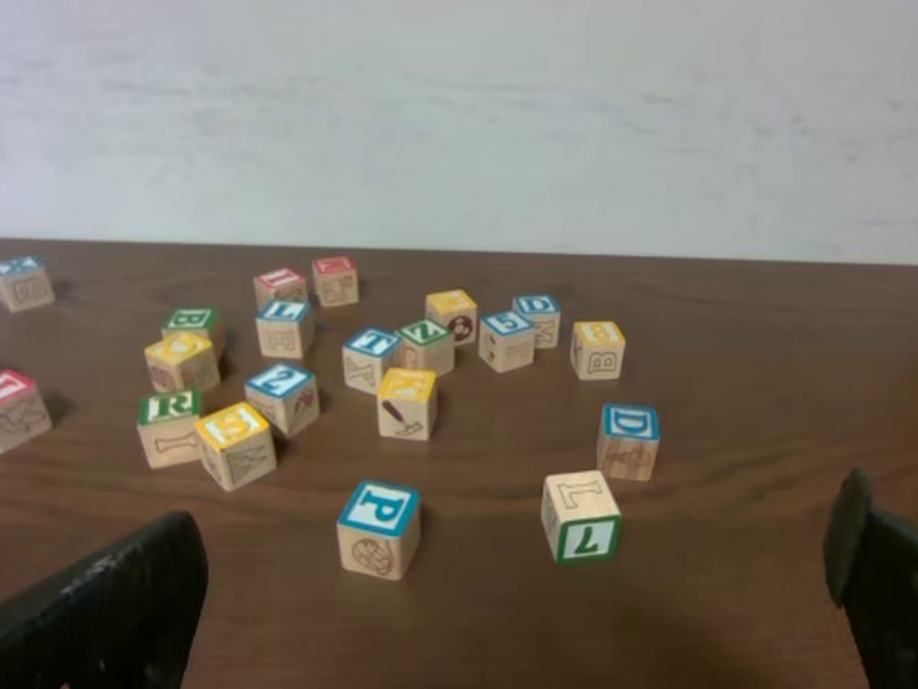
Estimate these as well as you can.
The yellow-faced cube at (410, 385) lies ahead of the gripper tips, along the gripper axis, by 24.8cm.
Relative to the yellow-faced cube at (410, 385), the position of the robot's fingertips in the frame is lower.
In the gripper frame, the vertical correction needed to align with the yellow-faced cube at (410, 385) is 10.3cm down.
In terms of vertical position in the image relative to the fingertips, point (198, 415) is further up.
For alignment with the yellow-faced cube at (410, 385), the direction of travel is left.
